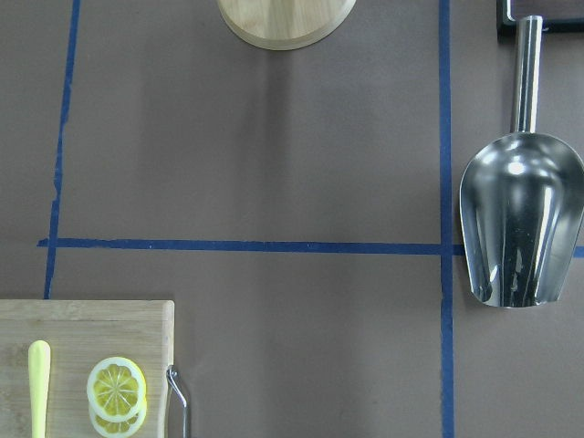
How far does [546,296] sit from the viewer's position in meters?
0.35

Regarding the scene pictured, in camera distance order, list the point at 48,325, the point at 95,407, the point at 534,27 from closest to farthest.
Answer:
1. the point at 534,27
2. the point at 95,407
3. the point at 48,325

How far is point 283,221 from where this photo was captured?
41.4 centimetres

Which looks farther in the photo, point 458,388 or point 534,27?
point 458,388

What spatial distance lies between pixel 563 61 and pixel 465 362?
0.29 m

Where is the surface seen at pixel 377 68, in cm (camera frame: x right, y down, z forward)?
(8.3, -14.7, 41.6)

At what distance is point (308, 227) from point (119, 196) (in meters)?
0.20

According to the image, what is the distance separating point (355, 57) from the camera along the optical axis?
1.382 ft

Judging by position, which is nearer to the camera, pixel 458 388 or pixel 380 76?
pixel 458 388

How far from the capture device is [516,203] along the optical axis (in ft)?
1.16

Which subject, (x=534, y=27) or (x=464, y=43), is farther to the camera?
(x=464, y=43)

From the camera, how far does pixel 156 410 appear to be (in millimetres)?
396

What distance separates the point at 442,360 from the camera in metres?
0.38

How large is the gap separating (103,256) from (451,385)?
36.0 centimetres

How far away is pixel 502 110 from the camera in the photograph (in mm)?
393

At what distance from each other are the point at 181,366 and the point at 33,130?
309 mm

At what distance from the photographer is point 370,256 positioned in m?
0.40

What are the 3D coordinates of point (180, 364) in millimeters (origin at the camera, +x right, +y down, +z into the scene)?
(-111, 144, 413)

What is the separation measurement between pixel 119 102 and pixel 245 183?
0.17 meters

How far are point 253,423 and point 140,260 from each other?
0.638 feet

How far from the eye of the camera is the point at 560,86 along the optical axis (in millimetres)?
387

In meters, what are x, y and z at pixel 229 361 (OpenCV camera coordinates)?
(-0.061, 0.139, 0.406)

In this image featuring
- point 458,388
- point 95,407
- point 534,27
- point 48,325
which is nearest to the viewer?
point 534,27
